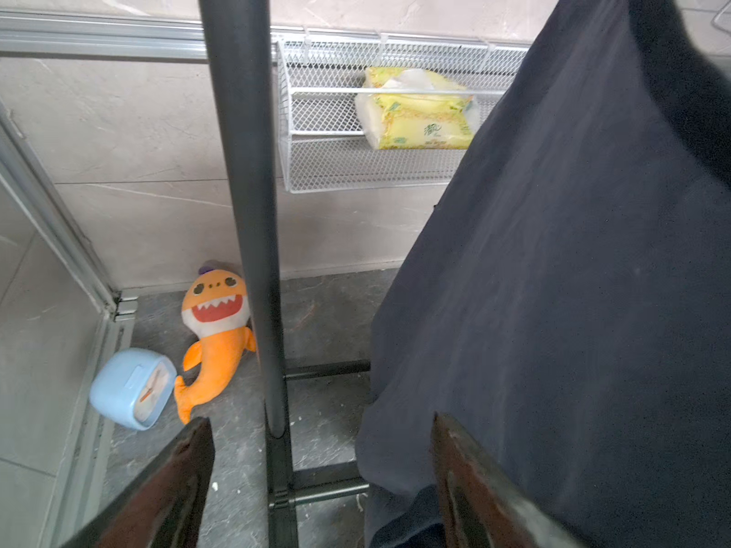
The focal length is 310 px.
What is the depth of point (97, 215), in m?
0.502
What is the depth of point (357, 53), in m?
0.389
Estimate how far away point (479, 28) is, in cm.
42.2
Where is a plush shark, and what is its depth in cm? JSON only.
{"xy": [215, 332], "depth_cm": 50.3}
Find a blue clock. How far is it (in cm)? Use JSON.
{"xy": [133, 387], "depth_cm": 41.5}
